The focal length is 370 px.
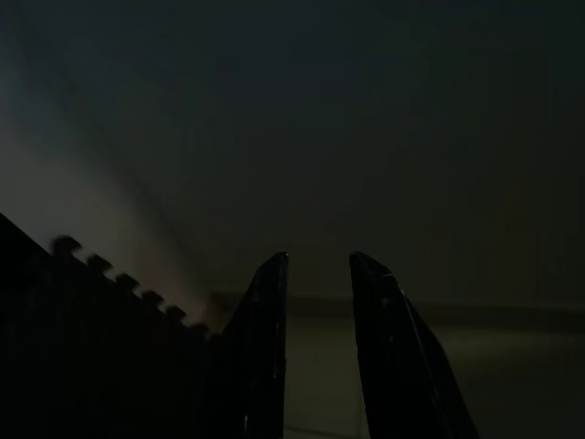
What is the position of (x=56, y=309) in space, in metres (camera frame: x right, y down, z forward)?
(-0.285, 0.107, 0.438)

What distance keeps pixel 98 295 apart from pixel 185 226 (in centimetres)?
27.3

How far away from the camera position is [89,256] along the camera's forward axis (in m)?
0.494

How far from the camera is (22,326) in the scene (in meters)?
0.406

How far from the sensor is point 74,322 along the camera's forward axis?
1.481 feet

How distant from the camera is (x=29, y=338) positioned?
1.339 ft

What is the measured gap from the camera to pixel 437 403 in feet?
0.201

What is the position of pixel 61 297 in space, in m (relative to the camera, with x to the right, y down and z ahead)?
(-0.284, 0.095, 0.448)

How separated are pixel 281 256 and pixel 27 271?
1.482 feet

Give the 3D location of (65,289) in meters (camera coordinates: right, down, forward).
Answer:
(-0.283, 0.086, 0.454)

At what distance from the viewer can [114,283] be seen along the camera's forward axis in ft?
1.675

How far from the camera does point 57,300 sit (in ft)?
1.451

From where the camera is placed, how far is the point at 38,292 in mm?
430

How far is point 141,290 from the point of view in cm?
55.0

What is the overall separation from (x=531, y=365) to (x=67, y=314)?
0.856 m
